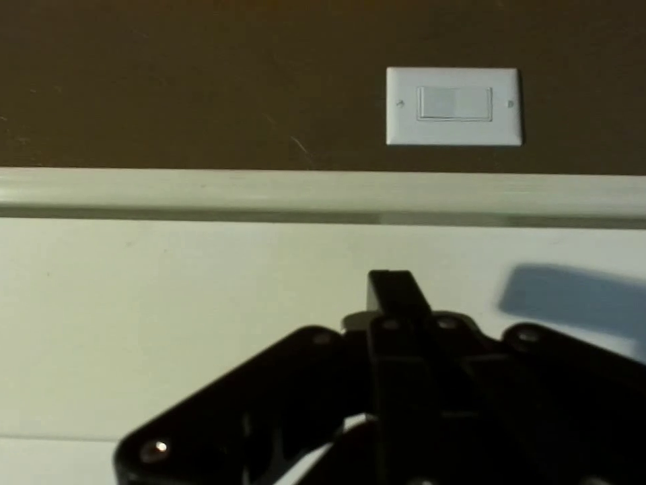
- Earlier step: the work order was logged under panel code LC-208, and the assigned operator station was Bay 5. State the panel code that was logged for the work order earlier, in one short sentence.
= The panel code logged was LC-208.
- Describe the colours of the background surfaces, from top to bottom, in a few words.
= Brown above, off-white below
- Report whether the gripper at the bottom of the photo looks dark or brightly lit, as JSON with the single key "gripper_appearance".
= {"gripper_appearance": "dark"}
- Depth of point [161, 168] from the viewer (inches)? Just the number.
= 17.6
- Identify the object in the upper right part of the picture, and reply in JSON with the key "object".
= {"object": "light switch"}
- What distance separates the light switch at pixel [455, 106] from point [285, 40] (inches)? Just the number.
= 6.8
- camera to the light switch at pixel [455, 106] distance pls
Report lengths in inches. Just the number.
= 18.2
